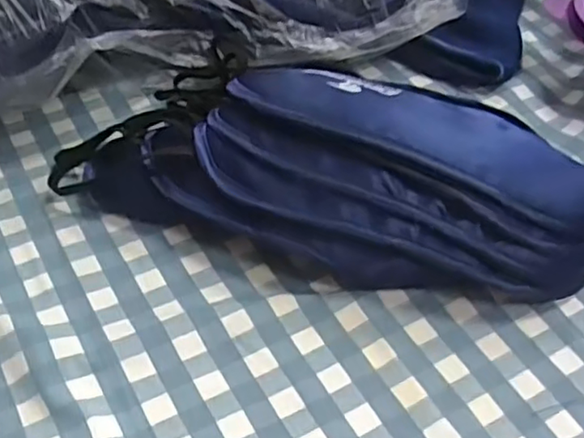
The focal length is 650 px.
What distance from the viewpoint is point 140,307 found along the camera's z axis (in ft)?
0.84

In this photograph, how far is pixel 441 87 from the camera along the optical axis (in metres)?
0.36

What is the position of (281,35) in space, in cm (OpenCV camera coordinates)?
(-0.5, -9.4, 33.8)

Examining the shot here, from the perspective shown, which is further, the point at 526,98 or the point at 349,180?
the point at 526,98

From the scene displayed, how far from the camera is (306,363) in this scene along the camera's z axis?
0.792 ft

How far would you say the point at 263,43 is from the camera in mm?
339

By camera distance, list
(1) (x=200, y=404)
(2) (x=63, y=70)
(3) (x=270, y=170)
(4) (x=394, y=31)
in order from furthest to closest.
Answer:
(4) (x=394, y=31) > (2) (x=63, y=70) > (3) (x=270, y=170) > (1) (x=200, y=404)

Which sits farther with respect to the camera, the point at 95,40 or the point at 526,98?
the point at 526,98

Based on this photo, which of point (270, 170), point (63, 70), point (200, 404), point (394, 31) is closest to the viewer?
point (200, 404)

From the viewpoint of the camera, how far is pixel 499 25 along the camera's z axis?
38.4 cm

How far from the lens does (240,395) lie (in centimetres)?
23.2

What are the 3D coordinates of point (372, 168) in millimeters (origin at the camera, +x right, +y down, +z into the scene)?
(31, -19, 248)

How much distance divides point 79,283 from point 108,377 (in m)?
0.05

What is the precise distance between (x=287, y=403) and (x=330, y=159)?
9.2 centimetres

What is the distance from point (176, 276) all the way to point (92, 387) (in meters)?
0.06

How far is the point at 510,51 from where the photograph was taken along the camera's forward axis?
0.37 metres

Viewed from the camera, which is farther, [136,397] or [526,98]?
[526,98]

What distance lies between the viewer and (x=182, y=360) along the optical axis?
0.24 m

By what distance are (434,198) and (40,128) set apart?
20.1 centimetres

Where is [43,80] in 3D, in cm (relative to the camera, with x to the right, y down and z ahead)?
(-11.1, -6.2, 29.1)

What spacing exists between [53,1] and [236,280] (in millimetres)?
142

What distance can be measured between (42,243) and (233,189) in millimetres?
88

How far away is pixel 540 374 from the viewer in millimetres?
242
